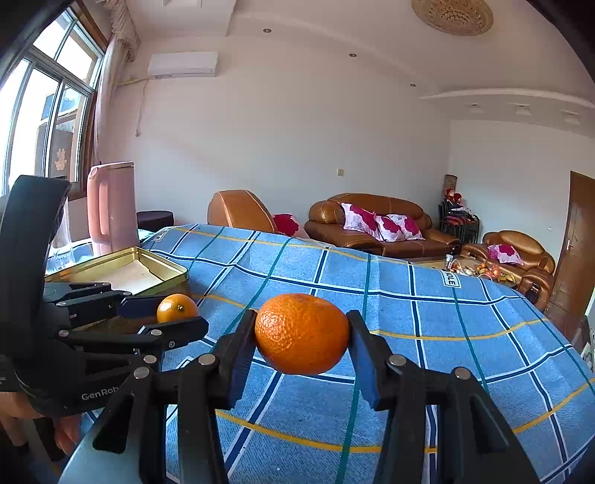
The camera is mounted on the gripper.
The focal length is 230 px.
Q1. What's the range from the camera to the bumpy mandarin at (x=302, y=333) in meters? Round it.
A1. 0.1 meters

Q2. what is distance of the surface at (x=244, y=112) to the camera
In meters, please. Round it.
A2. 2.1 meters

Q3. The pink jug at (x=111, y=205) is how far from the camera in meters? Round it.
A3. 0.4 meters

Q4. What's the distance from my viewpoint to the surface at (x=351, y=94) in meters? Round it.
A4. 2.5 meters

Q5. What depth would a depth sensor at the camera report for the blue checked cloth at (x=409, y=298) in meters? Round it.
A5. 0.3 meters

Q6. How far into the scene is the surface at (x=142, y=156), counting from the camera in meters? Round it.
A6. 1.9 meters

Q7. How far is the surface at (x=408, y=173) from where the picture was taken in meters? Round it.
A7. 3.2 meters

